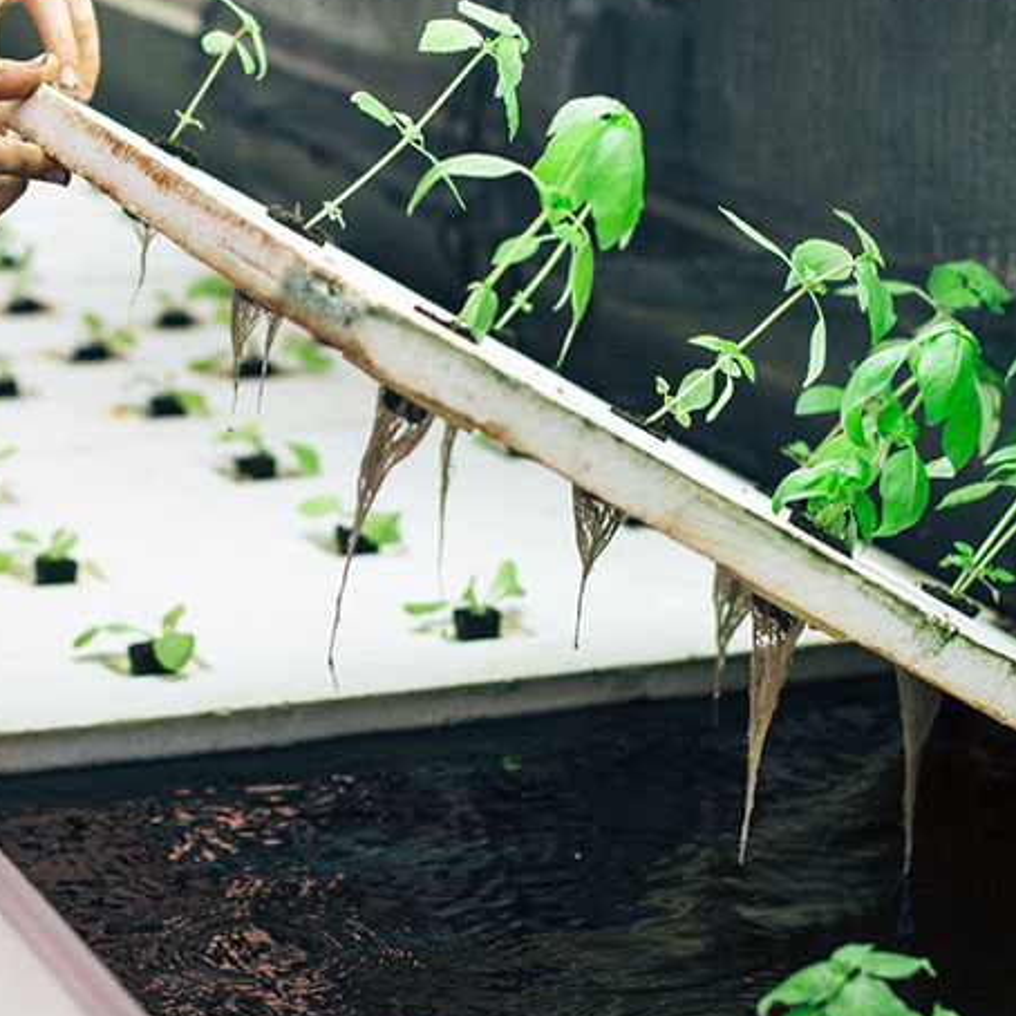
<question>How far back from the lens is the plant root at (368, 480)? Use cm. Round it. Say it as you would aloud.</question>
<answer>One hundred seventy-three centimetres.</answer>
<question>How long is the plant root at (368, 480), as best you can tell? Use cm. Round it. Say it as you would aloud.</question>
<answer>Fourteen centimetres.</answer>
